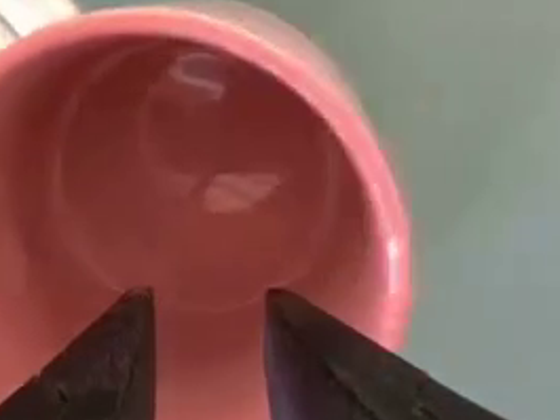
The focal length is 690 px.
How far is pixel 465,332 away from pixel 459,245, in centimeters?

Around 2.8 cm.

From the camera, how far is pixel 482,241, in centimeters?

Around 21.2 cm.

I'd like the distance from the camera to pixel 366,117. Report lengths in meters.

Around 0.200 m.

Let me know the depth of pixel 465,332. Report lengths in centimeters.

Around 22.0 cm.

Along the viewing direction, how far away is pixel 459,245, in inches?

Around 8.4 in.

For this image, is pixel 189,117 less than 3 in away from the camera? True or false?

False.

